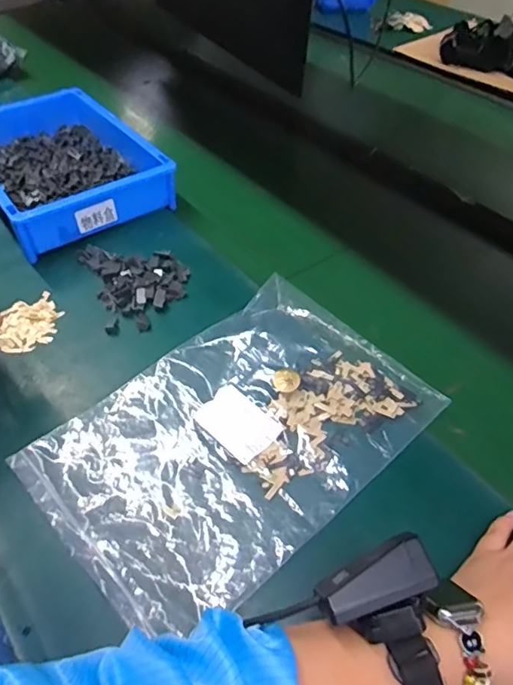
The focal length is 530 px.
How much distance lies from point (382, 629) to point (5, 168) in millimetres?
752

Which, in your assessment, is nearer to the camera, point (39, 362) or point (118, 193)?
point (39, 362)

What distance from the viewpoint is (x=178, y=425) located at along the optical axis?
477mm

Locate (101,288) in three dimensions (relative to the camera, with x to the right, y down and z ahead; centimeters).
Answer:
(-17.8, -6.1, 60.9)

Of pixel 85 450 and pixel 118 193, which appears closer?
pixel 85 450

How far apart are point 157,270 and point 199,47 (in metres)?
1.206

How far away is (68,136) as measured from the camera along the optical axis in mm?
838

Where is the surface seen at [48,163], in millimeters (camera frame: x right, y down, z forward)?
(-292, -249, 752)

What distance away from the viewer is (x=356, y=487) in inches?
16.85

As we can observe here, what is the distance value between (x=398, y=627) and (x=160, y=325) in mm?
379

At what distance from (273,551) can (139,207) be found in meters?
0.481

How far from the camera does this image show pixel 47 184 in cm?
72.0

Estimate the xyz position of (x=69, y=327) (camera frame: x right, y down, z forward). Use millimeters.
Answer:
(-203, -16, 576)

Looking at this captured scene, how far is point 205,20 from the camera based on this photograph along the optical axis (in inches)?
36.91

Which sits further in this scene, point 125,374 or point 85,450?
point 125,374

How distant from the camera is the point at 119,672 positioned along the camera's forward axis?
0.897ft

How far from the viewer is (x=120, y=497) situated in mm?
431

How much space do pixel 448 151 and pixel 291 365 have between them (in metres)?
0.599

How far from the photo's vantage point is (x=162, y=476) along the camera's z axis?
443 millimetres

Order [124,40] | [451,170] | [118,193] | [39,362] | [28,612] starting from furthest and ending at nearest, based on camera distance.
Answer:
1. [124,40]
2. [451,170]
3. [118,193]
4. [39,362]
5. [28,612]

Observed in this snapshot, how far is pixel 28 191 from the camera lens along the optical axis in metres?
0.715

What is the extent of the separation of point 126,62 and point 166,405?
1.404 metres

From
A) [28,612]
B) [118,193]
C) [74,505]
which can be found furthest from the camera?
[118,193]
